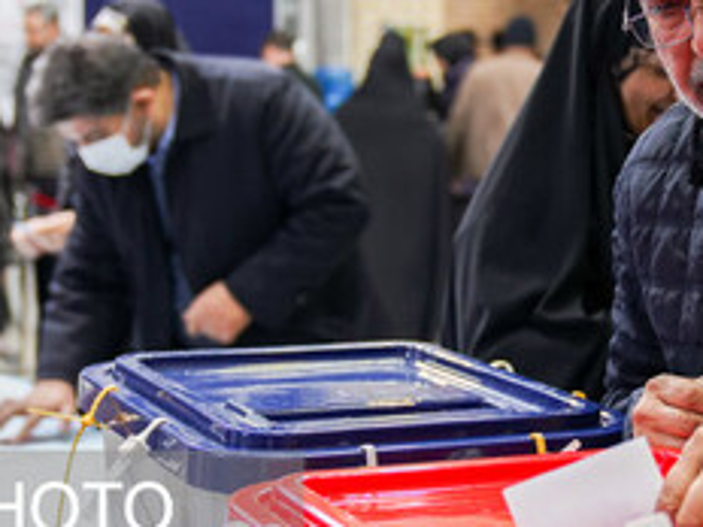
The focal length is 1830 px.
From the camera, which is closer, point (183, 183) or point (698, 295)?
point (698, 295)

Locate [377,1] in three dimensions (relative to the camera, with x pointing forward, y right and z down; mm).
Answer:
(13095, 181, -1877)

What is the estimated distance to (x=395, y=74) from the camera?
19.9 ft

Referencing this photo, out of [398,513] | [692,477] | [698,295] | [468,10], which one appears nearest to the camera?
[692,477]

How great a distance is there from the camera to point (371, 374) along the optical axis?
2.03m

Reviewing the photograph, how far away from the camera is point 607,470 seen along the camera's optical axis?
1.15 metres

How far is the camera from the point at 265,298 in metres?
4.02

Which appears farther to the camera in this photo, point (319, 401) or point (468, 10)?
point (468, 10)

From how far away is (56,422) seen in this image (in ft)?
13.1

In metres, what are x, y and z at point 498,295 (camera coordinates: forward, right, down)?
(2.83, 0.23, 0.05)

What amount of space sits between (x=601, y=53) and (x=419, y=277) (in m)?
2.95

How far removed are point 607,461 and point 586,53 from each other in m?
1.69

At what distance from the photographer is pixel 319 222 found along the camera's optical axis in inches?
161

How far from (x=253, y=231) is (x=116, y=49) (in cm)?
51

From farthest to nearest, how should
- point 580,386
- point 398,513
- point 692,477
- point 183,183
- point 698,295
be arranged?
point 183,183 → point 580,386 → point 698,295 → point 398,513 → point 692,477

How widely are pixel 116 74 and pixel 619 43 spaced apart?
55.5 inches

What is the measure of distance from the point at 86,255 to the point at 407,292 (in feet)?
5.82

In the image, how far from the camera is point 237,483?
5.04 ft

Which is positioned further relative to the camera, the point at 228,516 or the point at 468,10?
the point at 468,10

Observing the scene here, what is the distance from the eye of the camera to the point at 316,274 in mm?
4113

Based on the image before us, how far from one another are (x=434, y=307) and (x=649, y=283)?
12.4ft

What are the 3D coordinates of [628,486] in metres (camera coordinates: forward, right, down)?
(1.14, 0.17, 0.14)

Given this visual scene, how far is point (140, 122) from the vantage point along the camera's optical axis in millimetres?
3965
